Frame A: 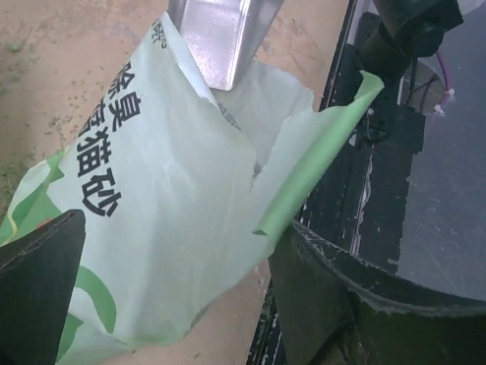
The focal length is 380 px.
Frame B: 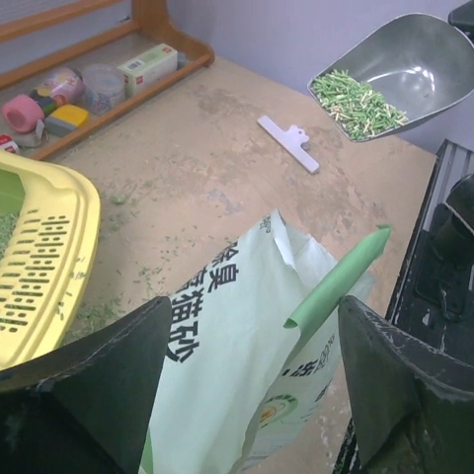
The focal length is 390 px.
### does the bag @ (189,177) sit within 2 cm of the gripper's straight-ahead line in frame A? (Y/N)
N

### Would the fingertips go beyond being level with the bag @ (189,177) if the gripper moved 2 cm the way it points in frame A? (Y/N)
N

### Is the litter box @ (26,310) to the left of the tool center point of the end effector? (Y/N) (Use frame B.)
Y

